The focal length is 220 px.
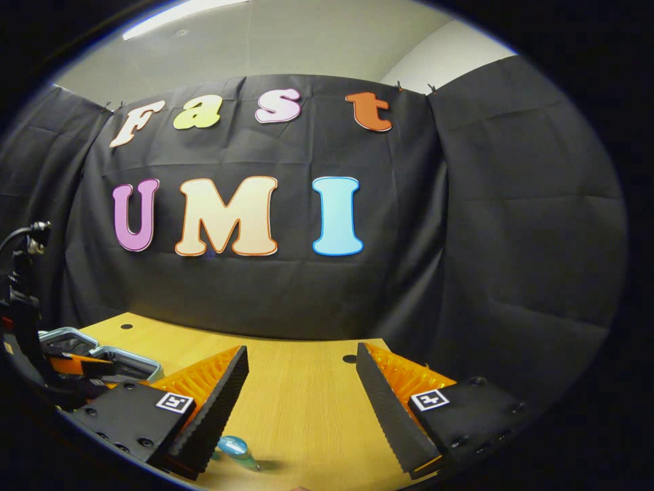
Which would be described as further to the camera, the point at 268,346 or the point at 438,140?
the point at 438,140

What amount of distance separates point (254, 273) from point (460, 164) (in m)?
0.993

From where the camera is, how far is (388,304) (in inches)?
33.23

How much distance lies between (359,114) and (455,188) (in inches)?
22.17

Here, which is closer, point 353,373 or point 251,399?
point 251,399

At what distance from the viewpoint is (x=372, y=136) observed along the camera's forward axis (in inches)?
32.28

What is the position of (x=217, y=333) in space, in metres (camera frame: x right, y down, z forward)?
(-0.389, 0.364, 0.661)

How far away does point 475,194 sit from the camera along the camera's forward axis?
716 millimetres

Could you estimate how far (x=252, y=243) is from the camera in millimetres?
725

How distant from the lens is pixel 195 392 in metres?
0.072

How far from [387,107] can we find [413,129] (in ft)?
0.582

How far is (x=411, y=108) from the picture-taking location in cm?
84.9

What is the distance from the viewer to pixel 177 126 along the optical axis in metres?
0.664

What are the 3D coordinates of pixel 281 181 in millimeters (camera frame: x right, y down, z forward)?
(-164, -266, 758)

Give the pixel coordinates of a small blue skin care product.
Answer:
(235, 449)

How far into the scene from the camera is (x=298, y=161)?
0.773 m

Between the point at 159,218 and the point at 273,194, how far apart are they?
0.454 meters

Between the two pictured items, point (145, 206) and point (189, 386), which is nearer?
point (189, 386)
